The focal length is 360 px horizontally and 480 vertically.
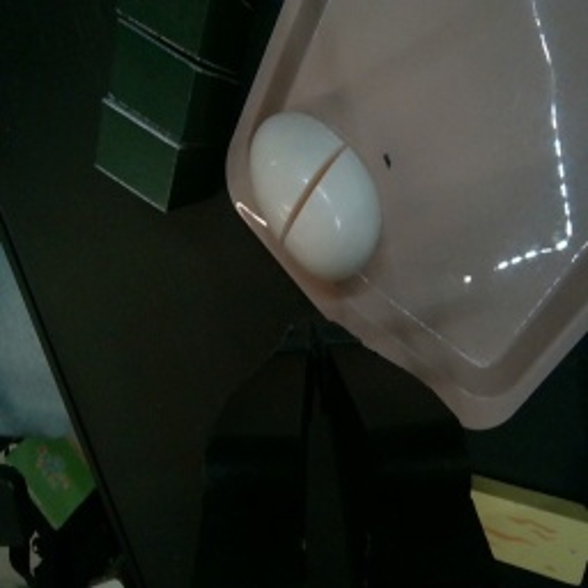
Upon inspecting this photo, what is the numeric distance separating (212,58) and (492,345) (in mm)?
147

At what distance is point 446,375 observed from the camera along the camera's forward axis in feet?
0.53

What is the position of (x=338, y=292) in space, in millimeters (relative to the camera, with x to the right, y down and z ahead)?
(20, 0, 169)

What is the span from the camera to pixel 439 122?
0.476 feet

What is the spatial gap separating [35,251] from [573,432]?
0.30 metres

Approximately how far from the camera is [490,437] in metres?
0.17

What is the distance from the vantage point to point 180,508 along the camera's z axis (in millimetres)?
241

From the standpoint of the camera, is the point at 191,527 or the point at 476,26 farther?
the point at 191,527

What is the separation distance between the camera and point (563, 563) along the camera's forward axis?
165 millimetres

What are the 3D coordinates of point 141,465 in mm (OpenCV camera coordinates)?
(-105, 88, 243)

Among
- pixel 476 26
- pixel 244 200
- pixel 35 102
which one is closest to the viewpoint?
pixel 476 26

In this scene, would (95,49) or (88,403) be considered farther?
(88,403)

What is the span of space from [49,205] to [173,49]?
13.7 cm

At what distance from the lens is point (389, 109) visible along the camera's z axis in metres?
0.15

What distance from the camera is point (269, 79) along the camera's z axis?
14.9cm

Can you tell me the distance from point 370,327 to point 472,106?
0.08 meters

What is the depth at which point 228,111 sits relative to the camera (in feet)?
0.54
